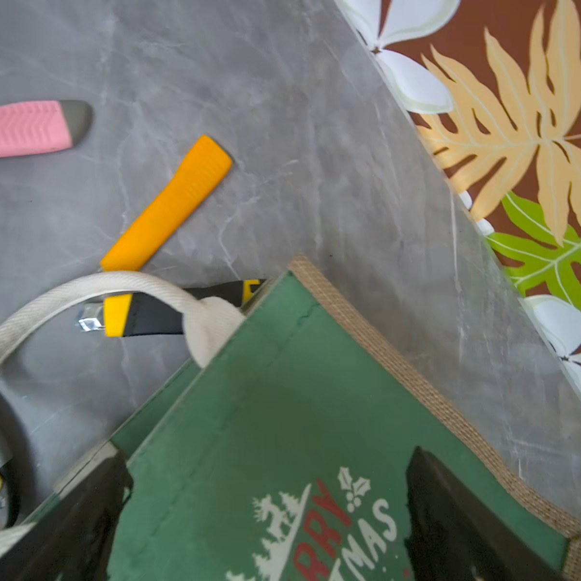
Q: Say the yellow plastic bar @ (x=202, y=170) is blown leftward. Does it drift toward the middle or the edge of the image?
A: The edge
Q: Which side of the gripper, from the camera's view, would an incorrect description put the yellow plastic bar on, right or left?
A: Right
